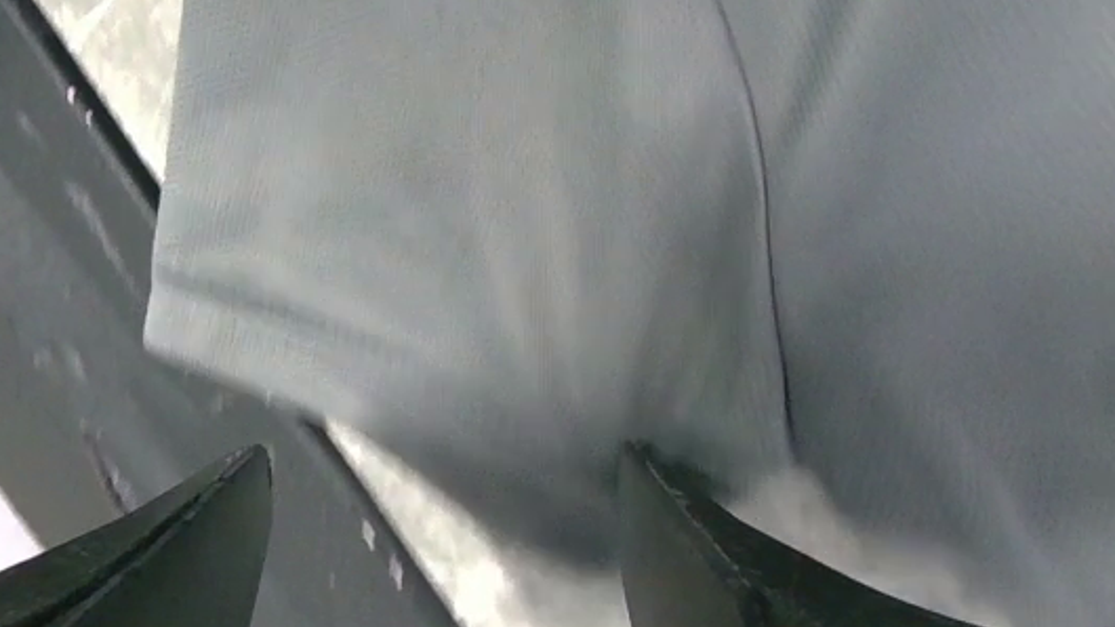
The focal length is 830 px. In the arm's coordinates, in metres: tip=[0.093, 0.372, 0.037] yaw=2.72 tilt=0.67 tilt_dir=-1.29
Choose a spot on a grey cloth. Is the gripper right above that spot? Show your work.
Grey cloth: at (716, 163)
Going straight down, the gripper lands at: (492, 419)
Gap right in the picture ≈ 0.040 m
Gap up in the picture ≈ 0.053 m
Picture right, in the arm's axes = (cos(yaw), sin(yaw)) = (cos(2.72), sin(2.72)) = (-0.912, 0.409)
Picture up, in the arm's axes = (-sin(yaw), cos(yaw)) = (-0.409, -0.912)
Move = gap right * picture right + gap up * picture up = 0.040 * (-0.912, 0.409) + 0.053 * (-0.409, -0.912) = (-0.058, -0.032) m
New position = tip + move = (0.093, 0.372) + (-0.058, -0.032) = (0.035, 0.340) m
Length of the move = sqrt((-0.058)^2 + (-0.032)^2) = 0.066 m
Lined up (within 0.02 m)? 0.066 >= 0.02, so no
